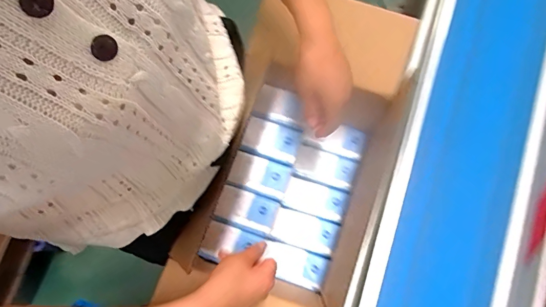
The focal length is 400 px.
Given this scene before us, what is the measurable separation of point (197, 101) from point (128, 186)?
9.7cm

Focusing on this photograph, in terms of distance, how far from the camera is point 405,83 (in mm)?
569

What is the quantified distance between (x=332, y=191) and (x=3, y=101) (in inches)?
24.12

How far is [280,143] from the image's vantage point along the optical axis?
26.76 inches

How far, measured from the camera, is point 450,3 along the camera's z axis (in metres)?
0.486

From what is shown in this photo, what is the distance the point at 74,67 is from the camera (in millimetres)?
214

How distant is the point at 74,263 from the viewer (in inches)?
51.34

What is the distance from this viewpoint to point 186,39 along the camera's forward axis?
28.4cm

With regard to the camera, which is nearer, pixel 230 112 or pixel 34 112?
pixel 34 112

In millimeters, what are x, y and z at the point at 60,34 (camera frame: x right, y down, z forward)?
(-111, -62, 206)

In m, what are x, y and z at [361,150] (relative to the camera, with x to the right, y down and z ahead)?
(0.167, -0.006, 0.744)

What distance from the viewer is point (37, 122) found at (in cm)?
20.1

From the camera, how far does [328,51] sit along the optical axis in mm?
444

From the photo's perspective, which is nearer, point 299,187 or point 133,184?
point 133,184

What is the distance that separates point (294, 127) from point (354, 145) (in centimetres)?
13.9

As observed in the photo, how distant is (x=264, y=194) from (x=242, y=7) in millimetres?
303

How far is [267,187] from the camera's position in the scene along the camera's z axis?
0.669 meters

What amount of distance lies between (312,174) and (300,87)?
31.0cm

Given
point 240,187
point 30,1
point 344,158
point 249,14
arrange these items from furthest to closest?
point 344,158, point 240,187, point 249,14, point 30,1

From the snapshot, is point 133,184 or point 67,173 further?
point 133,184

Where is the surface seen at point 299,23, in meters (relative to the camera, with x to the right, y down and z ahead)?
(0.029, -0.142, 0.432)

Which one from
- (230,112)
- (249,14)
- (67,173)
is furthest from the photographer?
(249,14)

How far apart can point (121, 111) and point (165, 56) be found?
0.053 metres
